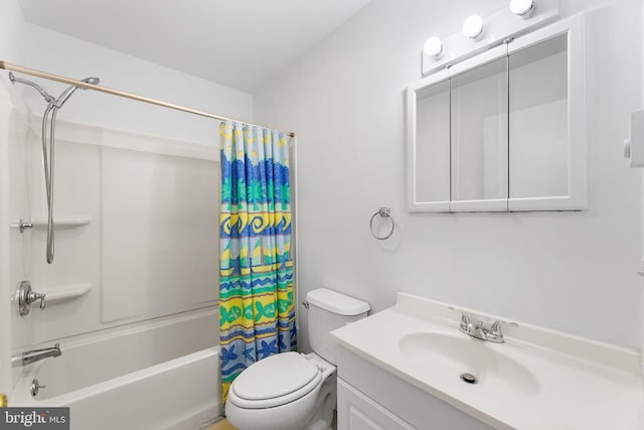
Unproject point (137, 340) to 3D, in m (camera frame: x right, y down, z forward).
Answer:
(-1.35, 0.92, 1.88)

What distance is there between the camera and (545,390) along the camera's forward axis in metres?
0.69

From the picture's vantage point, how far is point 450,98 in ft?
3.66

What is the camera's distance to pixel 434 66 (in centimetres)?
114

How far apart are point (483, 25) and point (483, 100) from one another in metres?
0.28

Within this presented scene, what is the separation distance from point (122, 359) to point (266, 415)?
1.40 meters

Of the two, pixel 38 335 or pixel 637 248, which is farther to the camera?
pixel 38 335

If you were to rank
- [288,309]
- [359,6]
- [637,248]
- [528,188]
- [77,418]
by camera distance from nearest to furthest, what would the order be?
1. [637,248]
2. [528,188]
3. [77,418]
4. [359,6]
5. [288,309]

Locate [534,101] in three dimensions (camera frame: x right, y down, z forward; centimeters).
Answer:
(75, -40, 90)

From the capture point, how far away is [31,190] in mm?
1451

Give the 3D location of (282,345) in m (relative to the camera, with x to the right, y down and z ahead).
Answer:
(-0.28, 0.91, 1.78)

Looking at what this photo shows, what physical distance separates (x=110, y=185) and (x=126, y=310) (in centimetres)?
90

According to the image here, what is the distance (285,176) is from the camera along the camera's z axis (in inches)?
73.2

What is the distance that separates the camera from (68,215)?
166 centimetres

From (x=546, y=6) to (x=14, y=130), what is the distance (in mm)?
2156

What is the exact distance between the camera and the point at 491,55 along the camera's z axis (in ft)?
3.20

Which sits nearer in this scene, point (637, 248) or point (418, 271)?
point (637, 248)

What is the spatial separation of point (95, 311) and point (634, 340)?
2644mm

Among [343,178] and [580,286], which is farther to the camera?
[343,178]

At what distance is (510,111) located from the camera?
95 centimetres

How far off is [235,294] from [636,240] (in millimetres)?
1732

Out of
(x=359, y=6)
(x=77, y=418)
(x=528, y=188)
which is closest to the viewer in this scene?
(x=528, y=188)

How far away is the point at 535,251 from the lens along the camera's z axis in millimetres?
898
